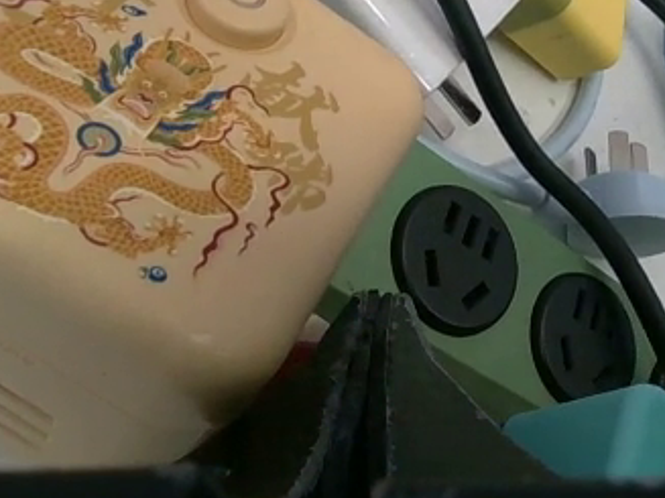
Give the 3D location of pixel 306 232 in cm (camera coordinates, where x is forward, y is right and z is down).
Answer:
(8.5, -0.3, -0.2)

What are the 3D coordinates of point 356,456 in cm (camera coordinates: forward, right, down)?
(8.2, 0.3, 2.1)

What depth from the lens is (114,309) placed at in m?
0.080

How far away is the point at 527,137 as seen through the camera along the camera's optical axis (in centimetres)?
21.4

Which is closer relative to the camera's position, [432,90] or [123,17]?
[123,17]

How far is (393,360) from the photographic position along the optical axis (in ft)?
0.356

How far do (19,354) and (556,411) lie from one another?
81 mm

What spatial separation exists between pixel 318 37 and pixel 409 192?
0.319 feet

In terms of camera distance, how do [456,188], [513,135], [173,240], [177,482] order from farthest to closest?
[513,135]
[456,188]
[173,240]
[177,482]

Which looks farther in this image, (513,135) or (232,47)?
(513,135)

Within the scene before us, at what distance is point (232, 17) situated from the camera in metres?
0.086

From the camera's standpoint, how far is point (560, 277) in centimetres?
20.5

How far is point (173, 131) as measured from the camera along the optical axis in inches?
3.25

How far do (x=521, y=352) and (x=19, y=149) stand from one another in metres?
0.143

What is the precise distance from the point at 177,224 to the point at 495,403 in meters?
0.131

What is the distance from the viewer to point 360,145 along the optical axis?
90mm

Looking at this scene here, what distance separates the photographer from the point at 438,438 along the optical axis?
0.083m

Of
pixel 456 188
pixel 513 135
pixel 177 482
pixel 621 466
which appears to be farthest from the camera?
pixel 513 135

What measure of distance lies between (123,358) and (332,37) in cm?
4.3

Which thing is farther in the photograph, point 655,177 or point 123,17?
point 655,177

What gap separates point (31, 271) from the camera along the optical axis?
0.080 metres

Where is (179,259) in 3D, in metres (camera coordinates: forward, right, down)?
(0.080, -0.015, 0.001)

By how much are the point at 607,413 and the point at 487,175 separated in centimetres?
11.2
